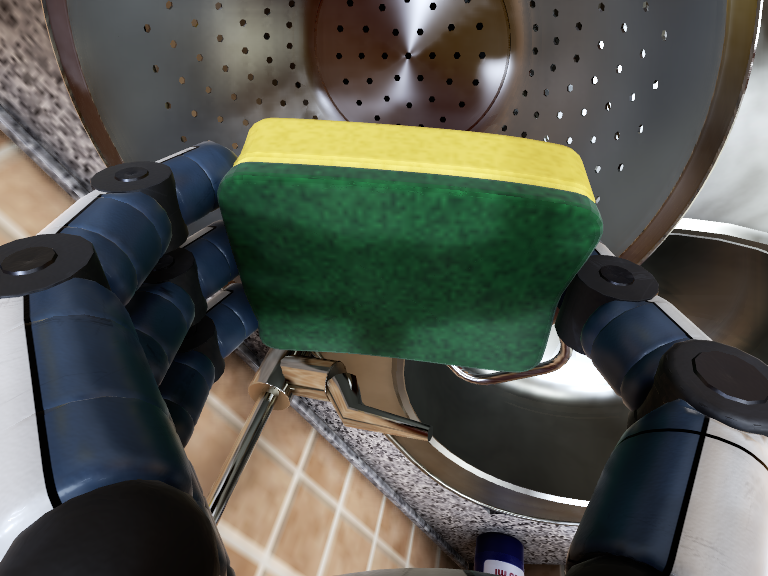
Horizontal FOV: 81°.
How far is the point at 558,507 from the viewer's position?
54.8 cm

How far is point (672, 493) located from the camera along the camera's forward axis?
2.56 inches

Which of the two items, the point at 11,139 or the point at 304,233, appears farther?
the point at 11,139

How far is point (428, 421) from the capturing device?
0.512 metres

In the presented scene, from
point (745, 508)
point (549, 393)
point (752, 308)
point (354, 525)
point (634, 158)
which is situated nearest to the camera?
point (745, 508)

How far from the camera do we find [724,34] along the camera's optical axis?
0.415 feet

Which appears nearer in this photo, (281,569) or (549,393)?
(281,569)

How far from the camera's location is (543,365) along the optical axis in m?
0.226

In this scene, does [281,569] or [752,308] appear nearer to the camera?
[281,569]

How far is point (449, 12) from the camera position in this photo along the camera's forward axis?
0.739ft

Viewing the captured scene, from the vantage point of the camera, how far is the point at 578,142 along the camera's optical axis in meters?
0.215

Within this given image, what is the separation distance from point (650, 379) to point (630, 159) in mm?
125

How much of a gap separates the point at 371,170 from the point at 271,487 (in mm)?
442

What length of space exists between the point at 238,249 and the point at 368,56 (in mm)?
178

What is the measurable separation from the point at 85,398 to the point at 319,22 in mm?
246

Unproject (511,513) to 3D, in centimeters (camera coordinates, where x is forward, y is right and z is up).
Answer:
(58.0, 16.4, -29.0)

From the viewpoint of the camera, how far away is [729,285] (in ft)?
1.567

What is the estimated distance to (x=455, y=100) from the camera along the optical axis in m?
0.252

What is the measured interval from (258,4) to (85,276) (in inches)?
8.24

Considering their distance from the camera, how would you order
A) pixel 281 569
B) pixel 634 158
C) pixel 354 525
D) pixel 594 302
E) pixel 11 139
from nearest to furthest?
1. pixel 594 302
2. pixel 634 158
3. pixel 11 139
4. pixel 281 569
5. pixel 354 525

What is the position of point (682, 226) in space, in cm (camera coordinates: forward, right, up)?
(28.5, 18.9, 3.9)

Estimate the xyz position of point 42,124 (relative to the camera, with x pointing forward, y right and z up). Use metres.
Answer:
(0.350, -0.265, 0.127)

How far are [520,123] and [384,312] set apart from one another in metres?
0.163
